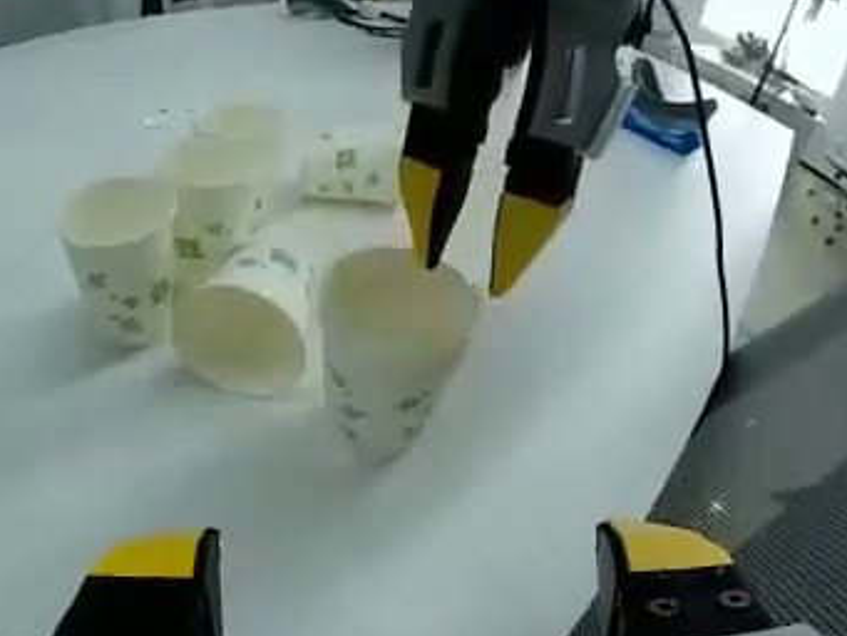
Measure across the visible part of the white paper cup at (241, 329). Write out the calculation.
Actual size ≈ 8.1 cm
Edge pixels: (235, 391), (251, 245)
Size in the image = √((251 - 235)² + (391 - 245)²) = 147 px
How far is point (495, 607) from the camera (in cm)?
21.1
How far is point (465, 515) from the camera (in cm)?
24.9
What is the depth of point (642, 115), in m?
0.807
